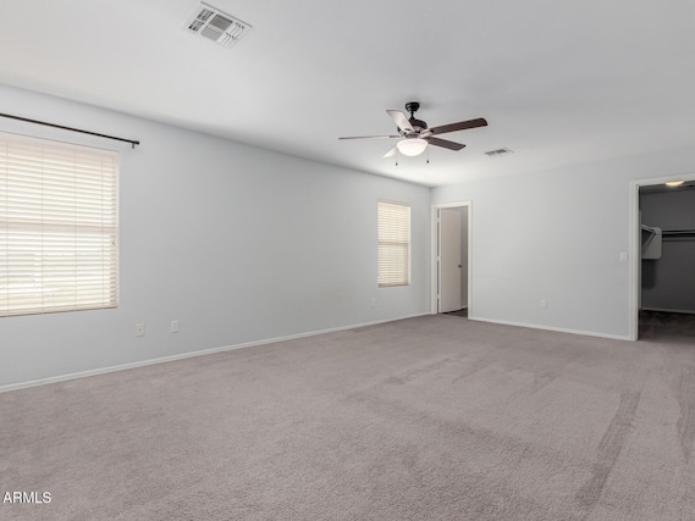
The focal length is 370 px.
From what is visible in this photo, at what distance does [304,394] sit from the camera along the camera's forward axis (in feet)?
9.90

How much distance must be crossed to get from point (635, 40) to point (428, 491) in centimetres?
291

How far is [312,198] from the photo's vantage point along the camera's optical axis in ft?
17.5

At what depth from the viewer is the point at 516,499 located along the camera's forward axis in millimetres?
1689

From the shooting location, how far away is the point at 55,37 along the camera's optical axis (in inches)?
95.0

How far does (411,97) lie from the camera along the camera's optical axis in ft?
10.4

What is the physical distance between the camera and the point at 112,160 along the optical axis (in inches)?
145

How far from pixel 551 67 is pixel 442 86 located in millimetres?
773

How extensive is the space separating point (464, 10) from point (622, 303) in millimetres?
4645

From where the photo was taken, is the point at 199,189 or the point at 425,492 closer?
the point at 425,492

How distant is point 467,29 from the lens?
88.0 inches

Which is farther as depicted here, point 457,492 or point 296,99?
point 296,99

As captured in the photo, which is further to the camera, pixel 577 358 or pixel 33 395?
pixel 577 358

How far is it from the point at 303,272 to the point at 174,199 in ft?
6.24

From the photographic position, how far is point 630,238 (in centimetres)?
487

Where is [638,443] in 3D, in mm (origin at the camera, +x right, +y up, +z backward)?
(1723, -1085, -2176)

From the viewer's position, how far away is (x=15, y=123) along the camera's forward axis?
125 inches

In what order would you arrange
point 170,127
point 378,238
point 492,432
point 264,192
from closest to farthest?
1. point 492,432
2. point 170,127
3. point 264,192
4. point 378,238

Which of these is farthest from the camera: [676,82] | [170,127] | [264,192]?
[264,192]

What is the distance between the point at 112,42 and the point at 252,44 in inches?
35.4

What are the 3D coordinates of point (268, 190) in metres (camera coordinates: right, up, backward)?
(-1.02, 0.90, -4.83)

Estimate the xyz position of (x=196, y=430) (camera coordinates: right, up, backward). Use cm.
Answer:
(-97, -109, -241)

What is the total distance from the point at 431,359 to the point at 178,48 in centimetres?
354
